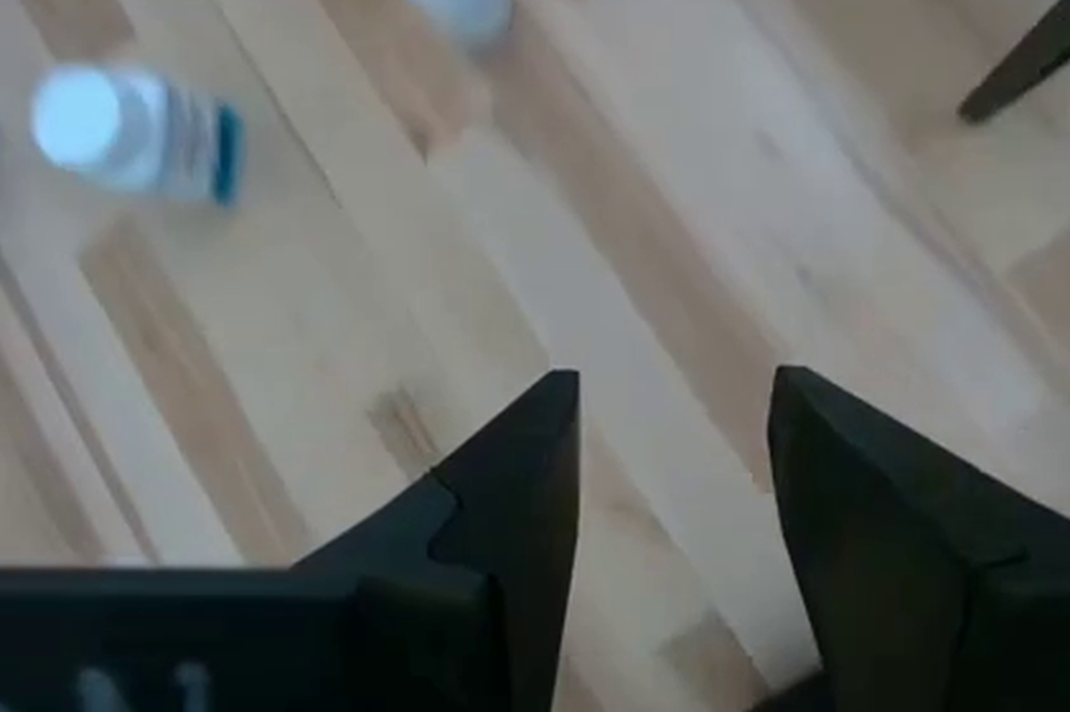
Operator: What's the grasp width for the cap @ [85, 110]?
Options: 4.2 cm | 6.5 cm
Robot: 4.2 cm
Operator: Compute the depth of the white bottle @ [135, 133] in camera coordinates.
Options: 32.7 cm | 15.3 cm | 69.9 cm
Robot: 32.7 cm
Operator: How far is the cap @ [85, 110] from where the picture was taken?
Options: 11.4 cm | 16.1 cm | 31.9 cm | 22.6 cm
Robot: 31.9 cm
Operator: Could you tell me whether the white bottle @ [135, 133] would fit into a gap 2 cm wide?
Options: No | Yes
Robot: No
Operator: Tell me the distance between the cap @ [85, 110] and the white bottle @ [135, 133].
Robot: 1.9 cm
